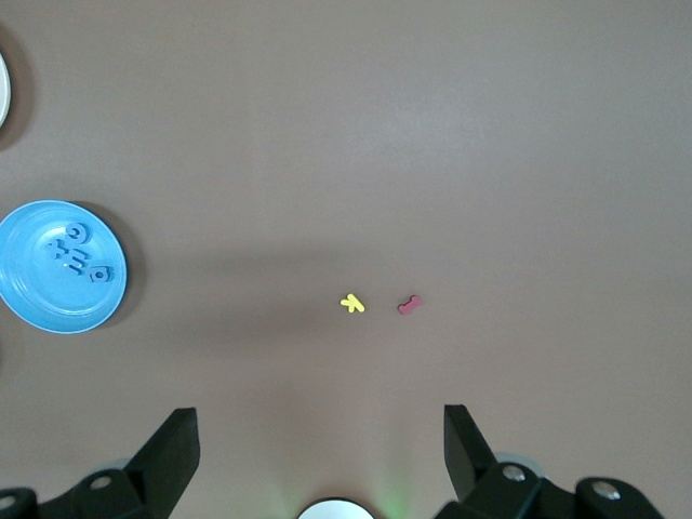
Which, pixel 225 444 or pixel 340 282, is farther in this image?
pixel 225 444

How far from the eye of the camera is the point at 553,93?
57.2 centimetres

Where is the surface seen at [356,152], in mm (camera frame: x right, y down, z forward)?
(11, -153, 591)

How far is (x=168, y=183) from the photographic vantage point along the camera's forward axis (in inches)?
23.68

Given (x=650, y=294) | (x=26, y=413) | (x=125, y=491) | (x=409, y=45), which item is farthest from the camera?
(x=26, y=413)

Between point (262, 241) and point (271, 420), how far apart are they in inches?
11.39

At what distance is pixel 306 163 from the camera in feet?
1.95

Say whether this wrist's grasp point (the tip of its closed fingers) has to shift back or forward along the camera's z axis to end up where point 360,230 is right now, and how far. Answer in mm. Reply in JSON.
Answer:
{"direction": "forward", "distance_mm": 447}

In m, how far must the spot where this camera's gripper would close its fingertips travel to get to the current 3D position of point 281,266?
0.47

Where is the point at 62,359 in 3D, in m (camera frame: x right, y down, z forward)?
(-0.453, 0.156, 0.656)

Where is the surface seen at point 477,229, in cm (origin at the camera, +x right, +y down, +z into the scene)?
(18.8, -4.6, 60.9)

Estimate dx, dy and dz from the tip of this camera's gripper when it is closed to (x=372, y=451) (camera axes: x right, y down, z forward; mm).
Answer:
(50, 250, 516)

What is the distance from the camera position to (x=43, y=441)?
684 millimetres

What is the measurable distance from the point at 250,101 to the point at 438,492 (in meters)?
0.68

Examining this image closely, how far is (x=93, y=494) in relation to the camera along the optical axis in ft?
0.32

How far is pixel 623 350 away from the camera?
642mm

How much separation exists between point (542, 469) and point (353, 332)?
39.2 centimetres

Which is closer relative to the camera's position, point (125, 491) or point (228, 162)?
point (125, 491)

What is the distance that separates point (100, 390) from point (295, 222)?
421mm

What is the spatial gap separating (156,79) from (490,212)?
19.93 inches

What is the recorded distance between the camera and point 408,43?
0.56 metres

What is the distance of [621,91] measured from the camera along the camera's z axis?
57.0 cm

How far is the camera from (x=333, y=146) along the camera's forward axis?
23.20 inches

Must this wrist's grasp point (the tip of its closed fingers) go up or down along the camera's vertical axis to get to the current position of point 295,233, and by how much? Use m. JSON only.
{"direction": "up", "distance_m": 0.101}

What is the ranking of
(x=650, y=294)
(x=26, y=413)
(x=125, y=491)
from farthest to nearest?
(x=26, y=413), (x=650, y=294), (x=125, y=491)

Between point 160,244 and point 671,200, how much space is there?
0.75 m

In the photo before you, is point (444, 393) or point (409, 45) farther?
point (444, 393)
